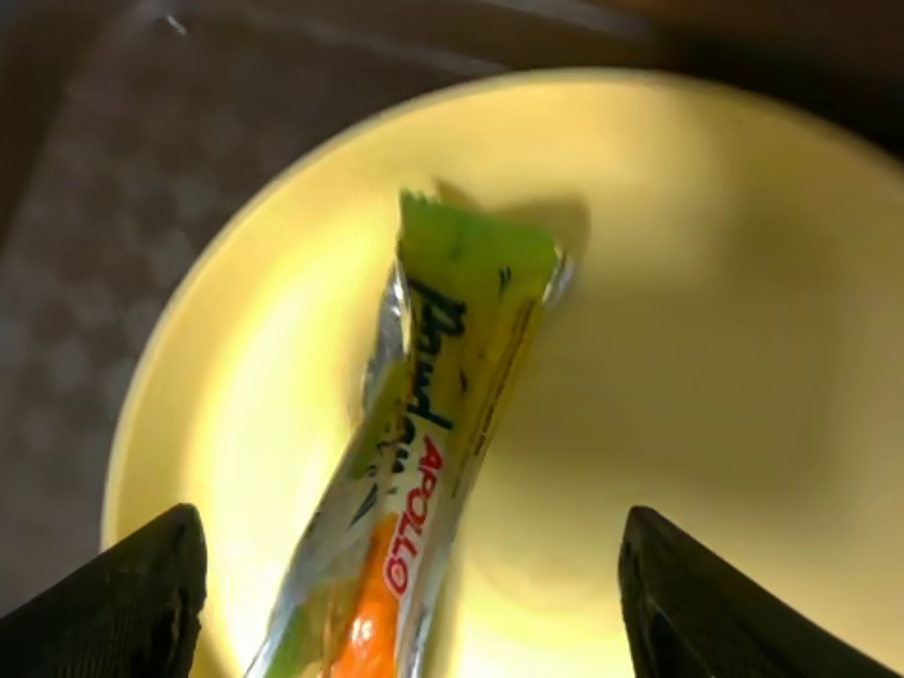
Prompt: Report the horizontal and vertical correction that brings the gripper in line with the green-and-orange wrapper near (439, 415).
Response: 0.7 centimetres right, 0.8 centimetres up

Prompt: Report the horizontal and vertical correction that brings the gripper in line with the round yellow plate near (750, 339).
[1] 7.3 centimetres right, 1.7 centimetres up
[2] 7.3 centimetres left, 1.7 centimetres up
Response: 1

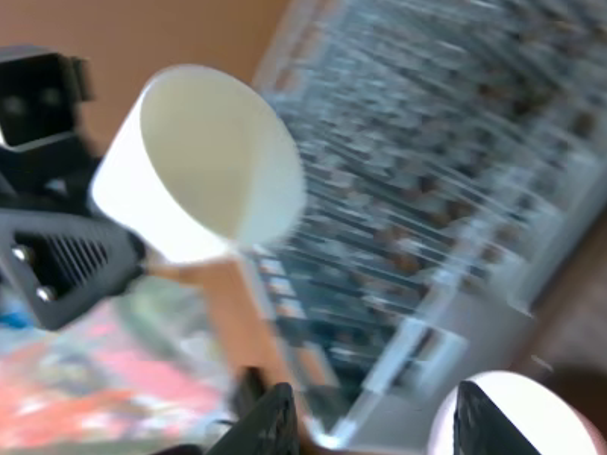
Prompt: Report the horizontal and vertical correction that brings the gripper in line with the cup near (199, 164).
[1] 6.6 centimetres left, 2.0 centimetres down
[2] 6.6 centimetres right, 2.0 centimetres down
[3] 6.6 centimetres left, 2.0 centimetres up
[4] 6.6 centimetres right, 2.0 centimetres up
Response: 3

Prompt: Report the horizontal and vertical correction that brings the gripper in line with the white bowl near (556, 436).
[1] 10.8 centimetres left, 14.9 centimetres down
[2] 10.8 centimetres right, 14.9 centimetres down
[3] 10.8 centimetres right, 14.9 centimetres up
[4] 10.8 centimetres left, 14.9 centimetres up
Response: 2

